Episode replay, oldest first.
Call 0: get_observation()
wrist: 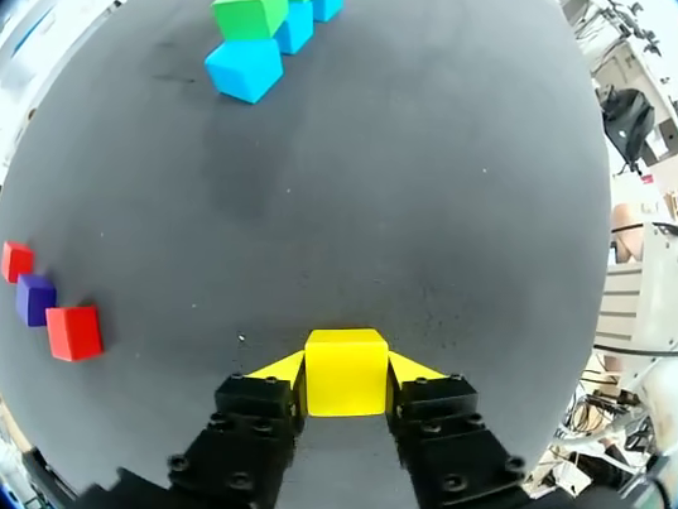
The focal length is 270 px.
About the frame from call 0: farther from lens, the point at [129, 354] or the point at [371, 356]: The point at [129, 354]
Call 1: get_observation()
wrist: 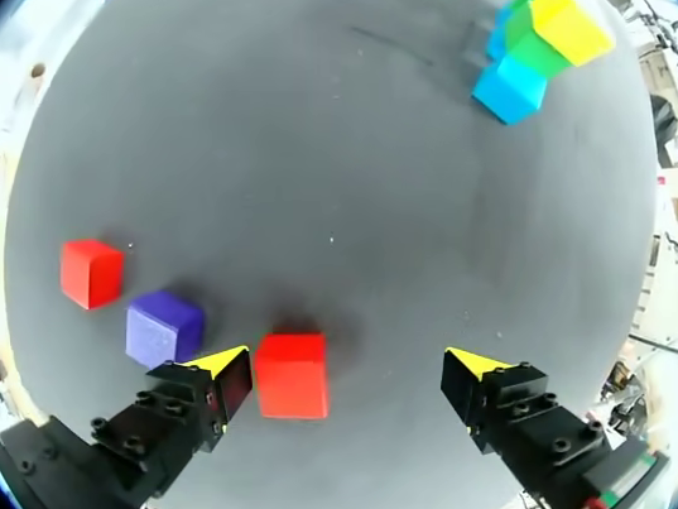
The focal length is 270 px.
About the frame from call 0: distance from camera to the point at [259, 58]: 0.106 meters
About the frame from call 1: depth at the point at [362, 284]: 0.128 meters
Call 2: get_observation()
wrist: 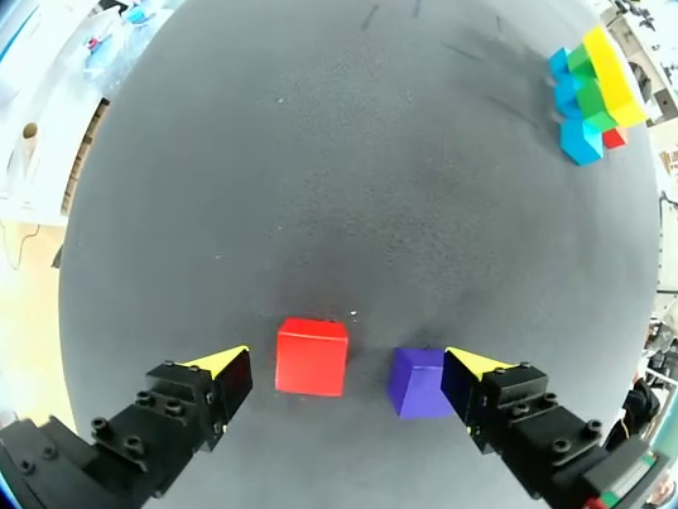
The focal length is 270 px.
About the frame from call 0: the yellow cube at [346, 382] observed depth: 0.089 meters
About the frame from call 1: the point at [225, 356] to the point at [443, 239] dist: 0.115 meters
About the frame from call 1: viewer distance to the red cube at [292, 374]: 0.100 meters
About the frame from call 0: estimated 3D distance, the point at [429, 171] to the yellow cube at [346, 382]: 0.111 meters
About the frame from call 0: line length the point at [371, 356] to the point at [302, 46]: 0.189 meters
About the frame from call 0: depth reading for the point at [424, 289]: 0.125 meters
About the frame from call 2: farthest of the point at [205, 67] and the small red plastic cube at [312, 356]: The point at [205, 67]
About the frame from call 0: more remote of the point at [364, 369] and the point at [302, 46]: The point at [302, 46]
